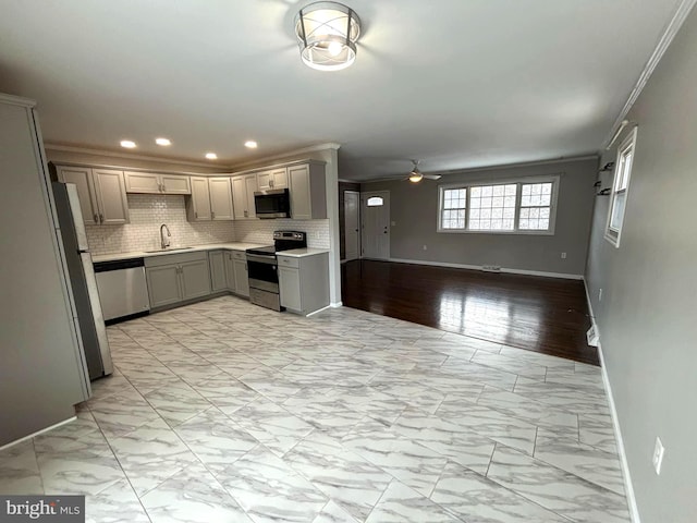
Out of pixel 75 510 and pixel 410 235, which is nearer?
pixel 75 510

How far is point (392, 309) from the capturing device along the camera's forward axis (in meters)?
4.50

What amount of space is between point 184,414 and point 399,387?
1.70m

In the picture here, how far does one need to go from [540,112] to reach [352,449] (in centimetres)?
356

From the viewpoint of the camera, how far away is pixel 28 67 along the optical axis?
189 cm

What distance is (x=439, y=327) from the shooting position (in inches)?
148

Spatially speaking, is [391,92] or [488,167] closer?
[391,92]

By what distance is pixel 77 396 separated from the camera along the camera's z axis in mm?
2201

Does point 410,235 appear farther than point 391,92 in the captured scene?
Yes

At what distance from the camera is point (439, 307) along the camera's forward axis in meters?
4.54

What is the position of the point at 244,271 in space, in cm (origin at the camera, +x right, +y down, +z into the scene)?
(-178, 18, 500)

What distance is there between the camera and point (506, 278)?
20.7 ft

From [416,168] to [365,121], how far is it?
10.0 feet

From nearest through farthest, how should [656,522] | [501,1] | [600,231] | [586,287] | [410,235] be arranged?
1. [656,522]
2. [501,1]
3. [600,231]
4. [586,287]
5. [410,235]

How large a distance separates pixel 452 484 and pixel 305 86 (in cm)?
281

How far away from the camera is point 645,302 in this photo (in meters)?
1.66

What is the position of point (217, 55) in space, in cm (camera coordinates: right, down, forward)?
(-81, -127, 179)

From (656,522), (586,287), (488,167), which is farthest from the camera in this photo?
(488,167)

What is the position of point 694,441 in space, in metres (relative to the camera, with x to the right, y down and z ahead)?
(1.16, 0.61, 0.98)

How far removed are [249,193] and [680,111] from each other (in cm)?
491

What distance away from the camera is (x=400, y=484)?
160 centimetres

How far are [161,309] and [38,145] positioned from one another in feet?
10.4

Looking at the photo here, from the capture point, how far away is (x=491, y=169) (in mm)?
6734
